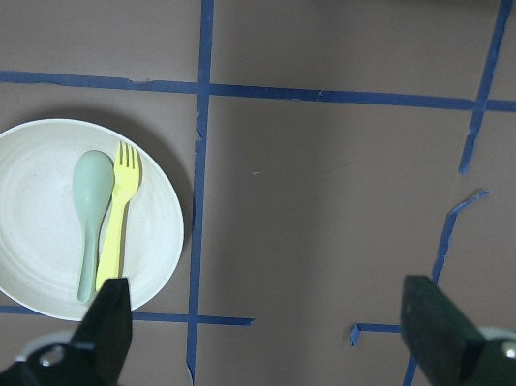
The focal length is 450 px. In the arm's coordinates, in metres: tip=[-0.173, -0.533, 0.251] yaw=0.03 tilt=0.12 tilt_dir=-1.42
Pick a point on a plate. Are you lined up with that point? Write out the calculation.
Plate: pixel (16, 222)
Spot straight below the gripper: (247, 129)
Gap right in the picture: about -0.217 m
Gap up in the picture: about -0.084 m
Picture right, in the arm's axes = (cos(yaw), sin(yaw)) = (cos(0.03), sin(0.03)) = (1.000, 0.030)
Picture up, in the arm's axes = (-sin(yaw), cos(yaw)) = (-0.030, 1.000)
Move = gap right * picture right + gap up * picture up = -0.217 * (1.000, 0.030) + (-0.084) * (-0.030, 1.000) = (-0.214, -0.091) m
Goal = tip + move = (-0.173, -0.533) + (-0.214, -0.091) = (-0.387, -0.624) m
Length of the move = sqrt((-0.214)^2 + (-0.091)^2) = 0.233 m
Lined up (within 0.02 m)? 0.233 >= 0.02, so no
